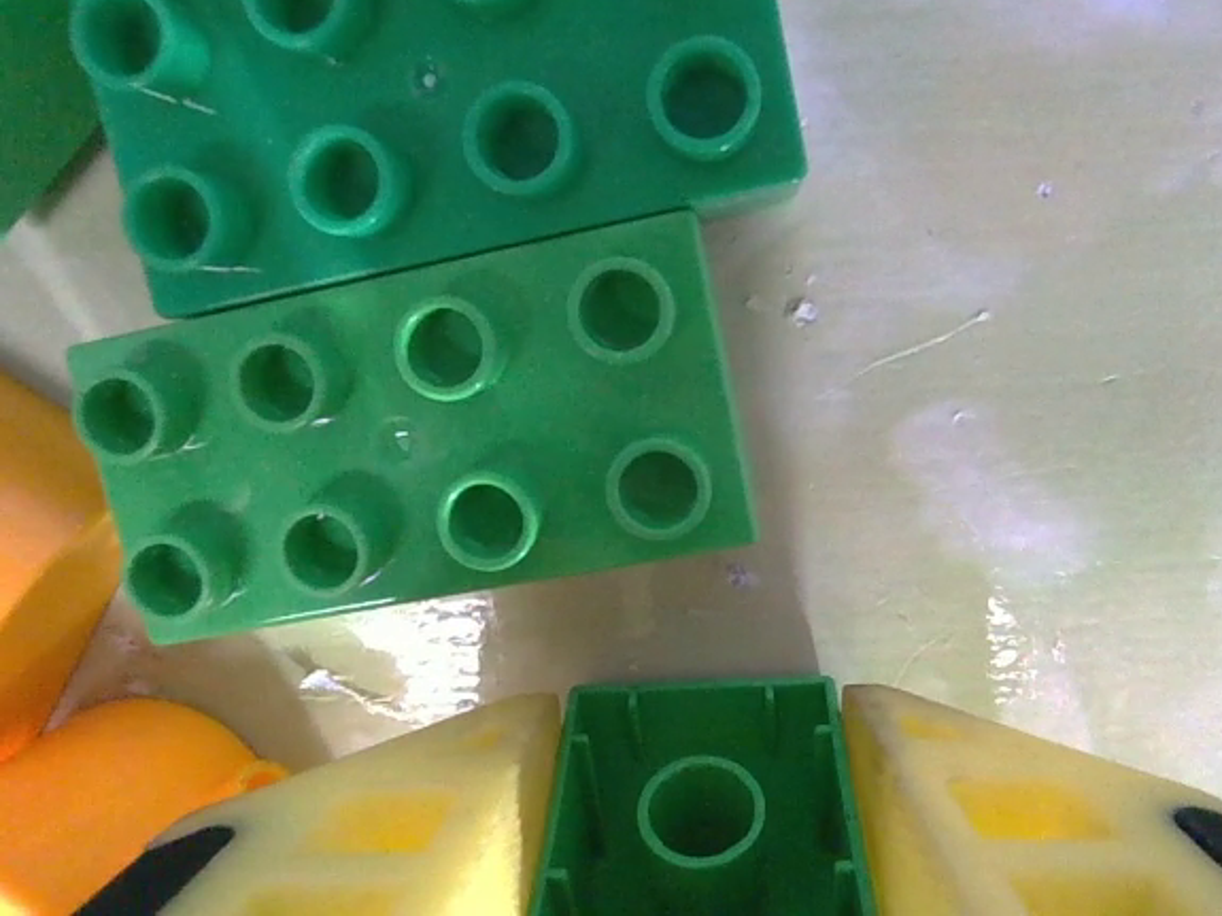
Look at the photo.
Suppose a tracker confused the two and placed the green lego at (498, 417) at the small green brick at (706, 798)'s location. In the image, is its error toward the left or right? right
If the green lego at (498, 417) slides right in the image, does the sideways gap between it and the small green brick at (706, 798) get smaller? yes
